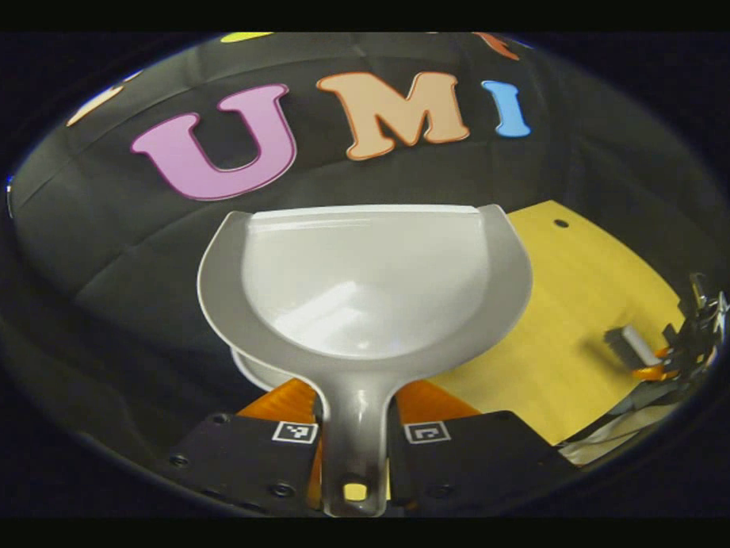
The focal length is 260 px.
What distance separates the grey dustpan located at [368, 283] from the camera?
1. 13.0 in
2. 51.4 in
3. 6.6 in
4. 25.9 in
3.
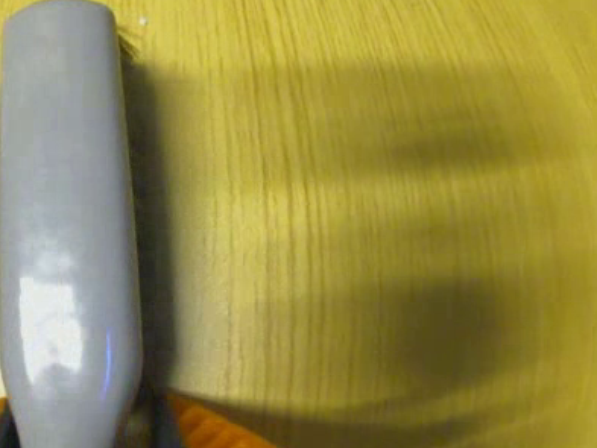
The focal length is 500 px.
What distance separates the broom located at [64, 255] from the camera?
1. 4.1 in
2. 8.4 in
1.
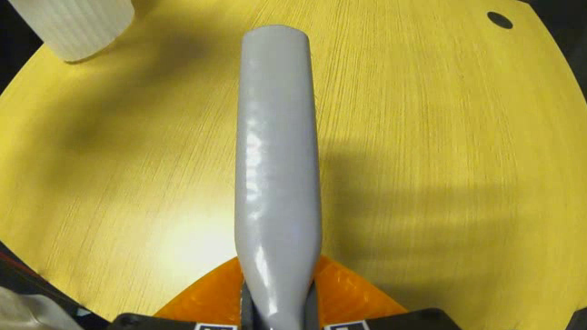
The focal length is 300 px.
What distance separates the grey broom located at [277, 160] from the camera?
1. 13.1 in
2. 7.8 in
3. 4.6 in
3.
